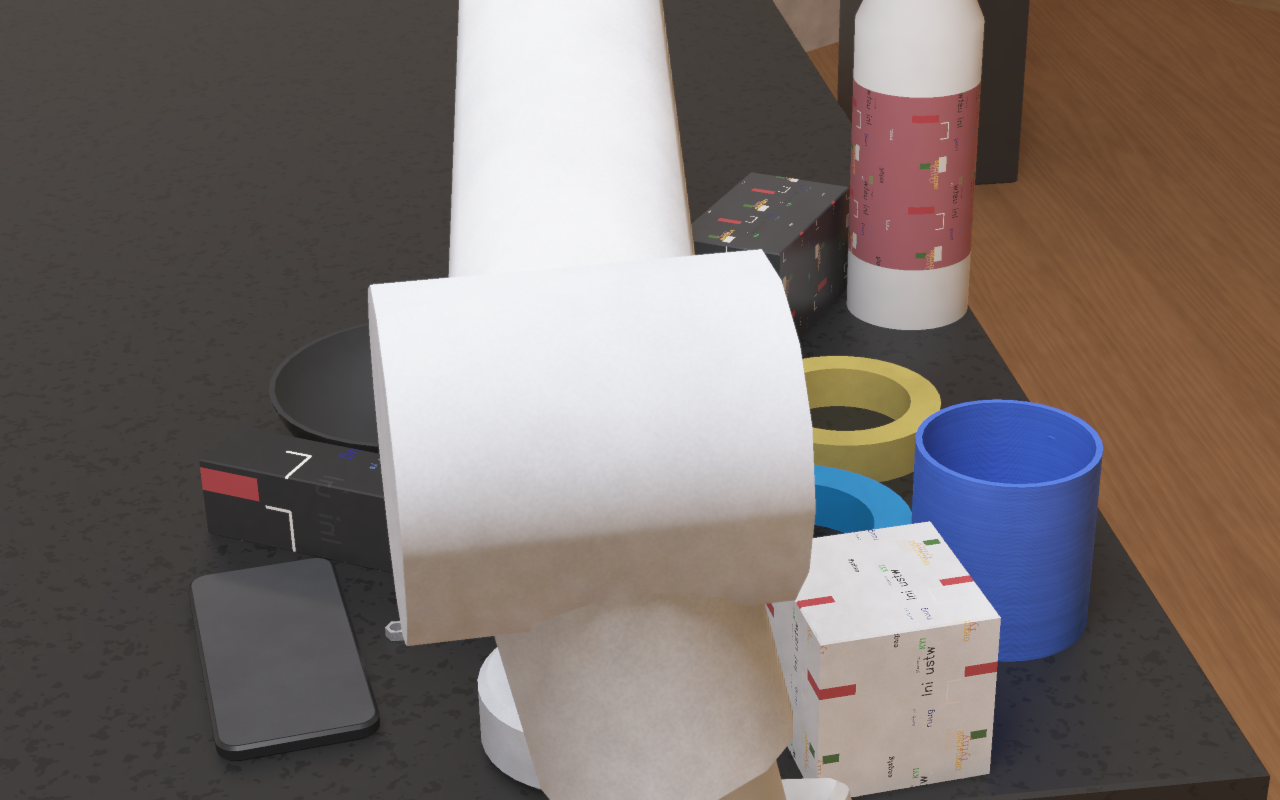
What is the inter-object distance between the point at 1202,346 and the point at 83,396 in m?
2.356

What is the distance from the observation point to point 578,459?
1.260 feet

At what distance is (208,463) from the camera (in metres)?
1.072

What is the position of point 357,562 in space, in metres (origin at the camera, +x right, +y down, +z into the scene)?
(-0.142, 0.082, 1.061)

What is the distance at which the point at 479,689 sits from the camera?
2.987ft

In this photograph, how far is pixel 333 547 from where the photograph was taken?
106.3cm

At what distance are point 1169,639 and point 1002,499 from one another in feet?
0.403

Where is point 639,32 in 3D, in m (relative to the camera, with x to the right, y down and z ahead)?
(0.000, -0.090, 0.516)

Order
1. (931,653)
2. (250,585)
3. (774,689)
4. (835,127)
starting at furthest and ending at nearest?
(835,127) > (250,585) > (931,653) > (774,689)

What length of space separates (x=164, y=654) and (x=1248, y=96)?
3.689 metres

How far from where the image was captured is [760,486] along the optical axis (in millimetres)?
392

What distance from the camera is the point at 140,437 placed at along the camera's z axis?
1.191m

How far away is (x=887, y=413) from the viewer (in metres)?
1.198

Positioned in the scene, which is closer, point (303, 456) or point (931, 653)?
point (931, 653)

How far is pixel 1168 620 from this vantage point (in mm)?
1006

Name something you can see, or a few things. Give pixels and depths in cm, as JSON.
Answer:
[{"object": "box", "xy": [888, 662], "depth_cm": 86.2}]

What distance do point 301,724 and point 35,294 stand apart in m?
0.547

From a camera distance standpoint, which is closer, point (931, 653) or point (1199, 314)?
point (931, 653)
